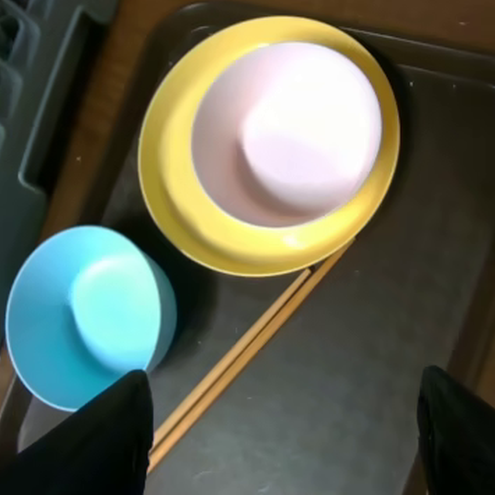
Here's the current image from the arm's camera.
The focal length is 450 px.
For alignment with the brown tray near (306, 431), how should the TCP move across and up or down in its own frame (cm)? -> right: 1.8 cm and down: 16.2 cm
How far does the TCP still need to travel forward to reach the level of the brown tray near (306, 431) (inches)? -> 5.7 in
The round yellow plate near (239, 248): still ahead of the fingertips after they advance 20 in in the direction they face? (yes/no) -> no
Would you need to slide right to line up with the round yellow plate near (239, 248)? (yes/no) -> no
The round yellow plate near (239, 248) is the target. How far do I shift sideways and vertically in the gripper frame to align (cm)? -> left: 2.7 cm and down: 6.5 cm
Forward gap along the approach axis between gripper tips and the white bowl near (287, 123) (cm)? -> 25.2 cm
